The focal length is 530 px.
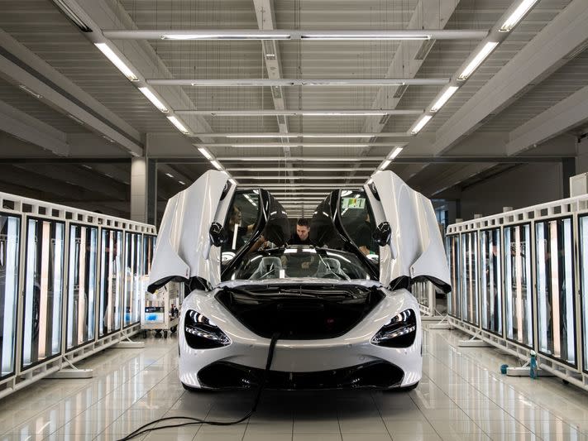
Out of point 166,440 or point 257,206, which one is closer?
point 166,440

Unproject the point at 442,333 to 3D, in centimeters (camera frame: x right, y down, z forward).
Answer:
(231, 175, 825)

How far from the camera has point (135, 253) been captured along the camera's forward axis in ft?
25.3

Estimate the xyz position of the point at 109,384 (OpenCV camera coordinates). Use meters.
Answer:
(-1.68, 1.49, 4.87)

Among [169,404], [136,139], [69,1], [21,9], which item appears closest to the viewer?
[169,404]

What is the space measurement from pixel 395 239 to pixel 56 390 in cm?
321

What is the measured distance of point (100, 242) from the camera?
6.24 metres

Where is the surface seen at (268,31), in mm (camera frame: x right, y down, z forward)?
(-268, -1987, 5584)

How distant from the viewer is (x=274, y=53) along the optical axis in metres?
7.50

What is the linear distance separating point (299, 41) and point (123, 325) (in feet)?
15.9

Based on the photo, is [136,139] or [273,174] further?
[273,174]

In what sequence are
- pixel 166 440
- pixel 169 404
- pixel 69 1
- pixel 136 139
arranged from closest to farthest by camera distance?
pixel 166 440
pixel 169 404
pixel 69 1
pixel 136 139

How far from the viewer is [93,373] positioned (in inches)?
209

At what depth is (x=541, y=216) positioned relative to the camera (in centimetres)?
527

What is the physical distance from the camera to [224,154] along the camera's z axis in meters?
15.2

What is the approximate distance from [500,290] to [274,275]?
3061 mm

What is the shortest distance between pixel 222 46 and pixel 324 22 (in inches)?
71.6

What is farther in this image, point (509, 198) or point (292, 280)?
point (509, 198)

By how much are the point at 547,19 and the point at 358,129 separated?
6.53m

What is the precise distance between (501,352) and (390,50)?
4839 mm

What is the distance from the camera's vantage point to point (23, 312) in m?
4.41

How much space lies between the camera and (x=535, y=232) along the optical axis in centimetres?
522

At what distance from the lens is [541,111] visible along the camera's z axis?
39.1ft
